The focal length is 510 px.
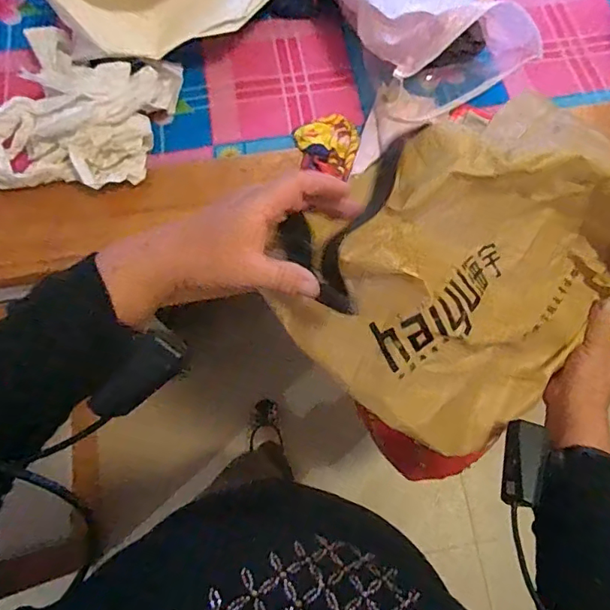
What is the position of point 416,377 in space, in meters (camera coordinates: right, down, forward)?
(0.095, 0.062, 0.425)

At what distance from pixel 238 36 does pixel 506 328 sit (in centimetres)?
66.4

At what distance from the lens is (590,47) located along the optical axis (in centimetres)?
81.4

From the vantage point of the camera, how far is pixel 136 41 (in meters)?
0.771

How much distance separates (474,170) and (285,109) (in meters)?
0.486

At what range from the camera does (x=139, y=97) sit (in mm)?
706

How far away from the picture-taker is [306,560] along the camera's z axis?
0.976 ft

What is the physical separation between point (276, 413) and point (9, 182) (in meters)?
0.819

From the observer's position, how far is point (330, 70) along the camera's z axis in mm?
812

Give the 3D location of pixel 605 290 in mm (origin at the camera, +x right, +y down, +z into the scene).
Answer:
(289, -14, 469)

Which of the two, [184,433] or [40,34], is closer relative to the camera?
[40,34]

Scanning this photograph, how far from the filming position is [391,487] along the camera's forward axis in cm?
130.9

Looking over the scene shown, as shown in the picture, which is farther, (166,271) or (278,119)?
(278,119)

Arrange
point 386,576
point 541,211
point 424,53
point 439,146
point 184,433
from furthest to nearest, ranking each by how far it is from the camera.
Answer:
point 184,433 > point 424,53 > point 541,211 > point 439,146 > point 386,576

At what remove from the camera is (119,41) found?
76.7cm

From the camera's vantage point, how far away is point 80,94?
27.95 inches

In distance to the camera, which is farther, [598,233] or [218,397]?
[218,397]

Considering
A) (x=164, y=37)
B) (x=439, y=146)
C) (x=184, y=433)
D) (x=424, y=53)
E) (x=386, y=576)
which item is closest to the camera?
(x=386, y=576)

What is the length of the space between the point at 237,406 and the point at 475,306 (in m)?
0.967

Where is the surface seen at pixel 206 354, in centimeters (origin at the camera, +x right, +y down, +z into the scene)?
(-23.2, 12.2, 124.7)

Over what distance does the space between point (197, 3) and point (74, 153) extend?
0.938 ft

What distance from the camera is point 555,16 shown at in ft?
2.761

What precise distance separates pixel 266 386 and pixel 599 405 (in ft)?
3.156
